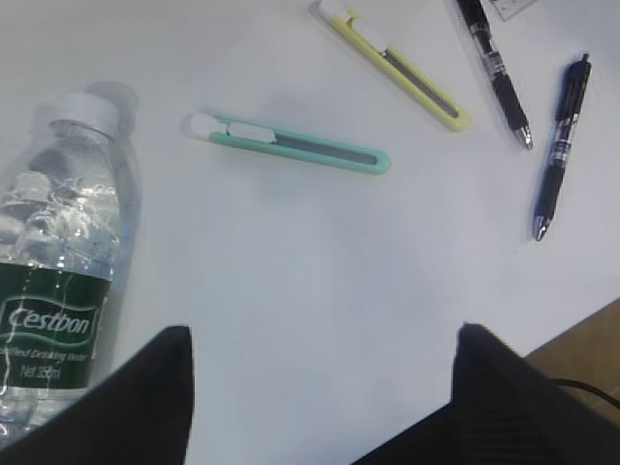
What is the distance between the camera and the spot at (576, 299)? Approx. 0.372 m.
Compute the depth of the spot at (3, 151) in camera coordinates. Approx. 0.319 m.
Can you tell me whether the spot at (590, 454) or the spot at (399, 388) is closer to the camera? The spot at (590, 454).
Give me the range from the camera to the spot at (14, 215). Approx. 0.267 m.
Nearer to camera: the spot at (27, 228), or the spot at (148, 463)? The spot at (148, 463).
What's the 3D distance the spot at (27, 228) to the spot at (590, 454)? Approx. 0.259 m.
